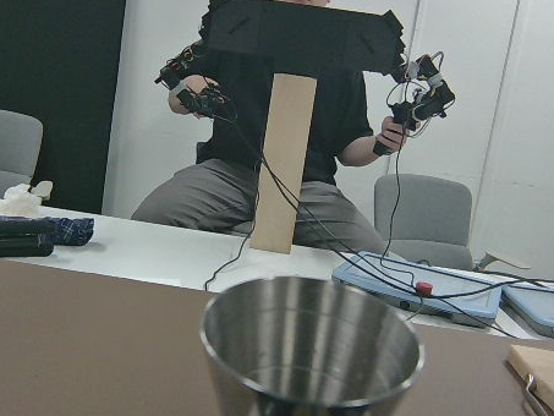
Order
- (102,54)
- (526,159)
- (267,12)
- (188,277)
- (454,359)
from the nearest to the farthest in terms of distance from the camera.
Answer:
(454,359)
(188,277)
(267,12)
(102,54)
(526,159)

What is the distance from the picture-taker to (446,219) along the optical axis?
7.317ft

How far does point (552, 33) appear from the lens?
247.8 centimetres

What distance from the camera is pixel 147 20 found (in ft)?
7.838

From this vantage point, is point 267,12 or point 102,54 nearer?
point 267,12

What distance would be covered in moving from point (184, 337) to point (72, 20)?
6.834ft

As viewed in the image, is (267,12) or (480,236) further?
(480,236)

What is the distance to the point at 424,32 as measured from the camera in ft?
8.086

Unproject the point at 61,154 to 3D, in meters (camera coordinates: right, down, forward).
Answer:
(-0.915, -0.226, 2.370)

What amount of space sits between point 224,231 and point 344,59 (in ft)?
1.894

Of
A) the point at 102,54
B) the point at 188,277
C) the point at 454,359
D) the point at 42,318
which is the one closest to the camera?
the point at 42,318

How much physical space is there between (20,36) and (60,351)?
7.041 feet

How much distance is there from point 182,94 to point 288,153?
0.367 meters

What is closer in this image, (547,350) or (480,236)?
(547,350)

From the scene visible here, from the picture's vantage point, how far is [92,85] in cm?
233.3

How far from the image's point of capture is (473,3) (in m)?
2.445

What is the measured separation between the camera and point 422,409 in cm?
48.9

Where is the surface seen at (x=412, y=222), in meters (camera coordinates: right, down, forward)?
(0.516, 0.052, 2.203)

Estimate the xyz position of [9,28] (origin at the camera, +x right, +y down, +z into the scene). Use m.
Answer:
(-1.096, -0.734, 2.246)

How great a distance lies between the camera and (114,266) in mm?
1018

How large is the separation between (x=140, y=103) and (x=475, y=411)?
219.2 cm

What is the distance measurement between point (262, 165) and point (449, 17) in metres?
1.598

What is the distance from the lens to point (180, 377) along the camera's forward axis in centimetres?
47.3
